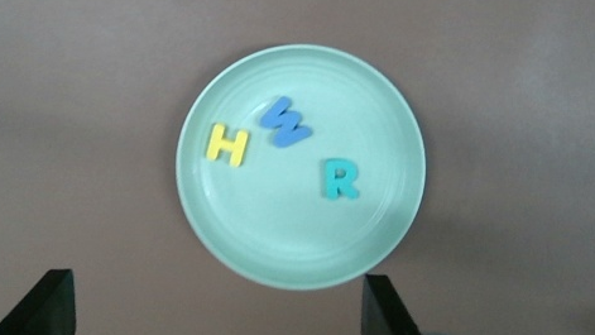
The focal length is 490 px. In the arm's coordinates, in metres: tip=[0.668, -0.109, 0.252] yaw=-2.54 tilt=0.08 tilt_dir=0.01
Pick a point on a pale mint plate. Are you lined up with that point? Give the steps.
Pale mint plate: pixel (281, 218)
Spot straight below the gripper: (259, 173)
Gap right in the picture ~ 0.017 m
Gap up in the picture ~ -0.039 m
Picture right, in the arm's axes = (cos(yaw), sin(yaw)) = (cos(-2.54), sin(-2.54)) = (-0.824, -0.566)
Picture up, in the arm's axes = (-sin(yaw), cos(yaw)) = (0.566, -0.824)
Move = gap right * picture right + gap up * picture up = 0.017 * (-0.824, -0.566) + (-0.039) * (0.566, -0.824) = (-0.036, 0.023) m
Target = tip + move = (0.668, -0.109) + (-0.036, 0.023) = (0.632, -0.086) m
Length of the move = sqrt((-0.036)**2 + 0.023**2) = 0.043 m
Lined up (within 0.02 m)? 0.043 >= 0.02, so no
